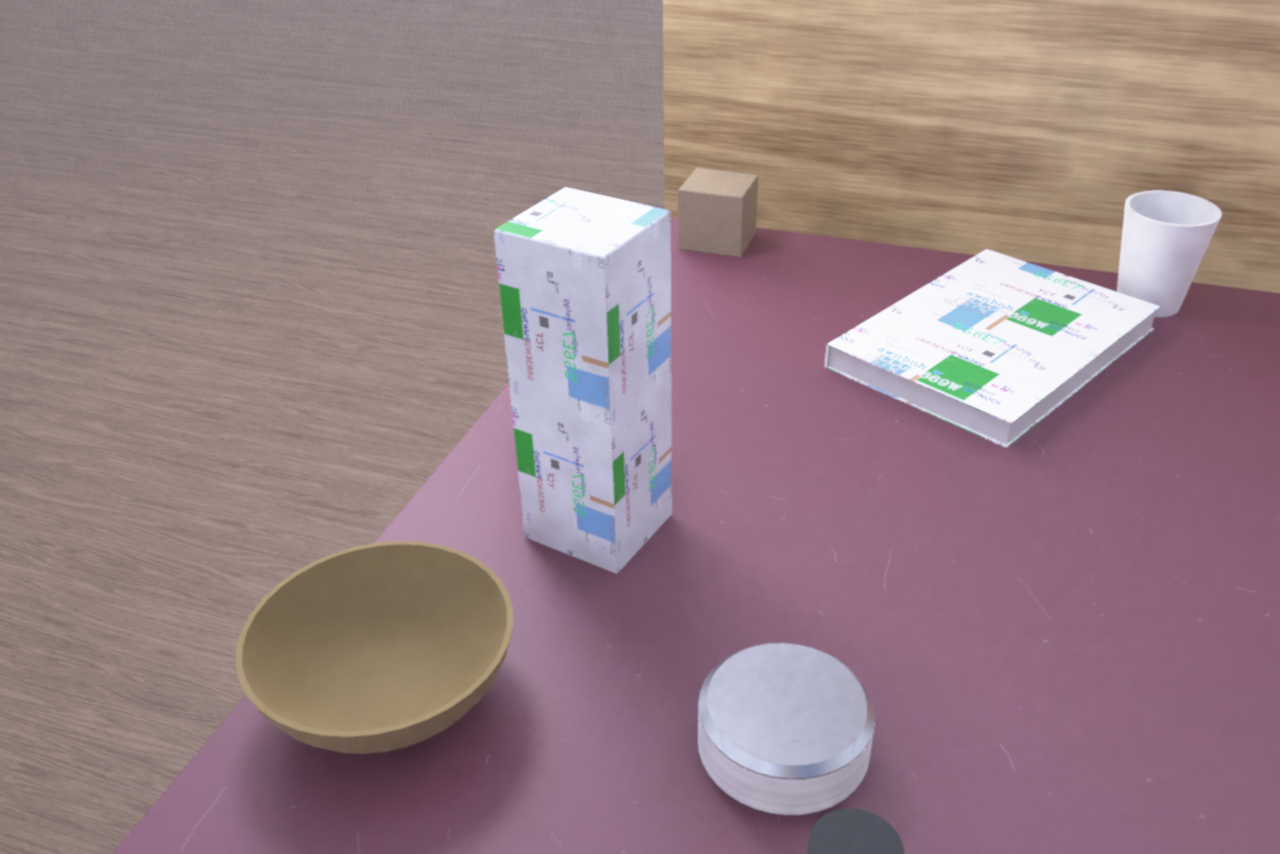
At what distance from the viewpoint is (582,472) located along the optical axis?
0.639 m

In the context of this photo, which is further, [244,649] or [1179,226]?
[1179,226]

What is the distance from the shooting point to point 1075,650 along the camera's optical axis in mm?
610

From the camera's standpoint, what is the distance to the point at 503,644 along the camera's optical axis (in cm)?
55.9

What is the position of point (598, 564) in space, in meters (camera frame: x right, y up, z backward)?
(-0.025, -0.083, -0.673)

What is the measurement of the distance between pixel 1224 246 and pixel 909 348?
1.271ft

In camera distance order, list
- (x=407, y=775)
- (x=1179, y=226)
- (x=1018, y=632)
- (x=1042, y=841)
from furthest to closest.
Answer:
(x=1179, y=226) → (x=1018, y=632) → (x=407, y=775) → (x=1042, y=841)

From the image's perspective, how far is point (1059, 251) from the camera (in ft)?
3.506

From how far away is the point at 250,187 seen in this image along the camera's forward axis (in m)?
3.031

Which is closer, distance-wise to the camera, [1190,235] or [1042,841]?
[1042,841]

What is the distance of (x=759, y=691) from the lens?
0.544m

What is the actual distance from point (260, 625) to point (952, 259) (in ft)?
2.277

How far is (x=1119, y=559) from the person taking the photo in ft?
2.201

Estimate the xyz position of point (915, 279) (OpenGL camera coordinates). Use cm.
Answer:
(24.2, 13.0, -98.0)

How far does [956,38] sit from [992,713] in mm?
658

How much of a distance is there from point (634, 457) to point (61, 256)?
2513 millimetres

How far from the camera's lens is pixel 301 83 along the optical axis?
379.6 centimetres

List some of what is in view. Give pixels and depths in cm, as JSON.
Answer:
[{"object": "cup", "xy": [1163, 246], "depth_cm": 87.5}, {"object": "box", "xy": [589, 371], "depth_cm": 59.5}]
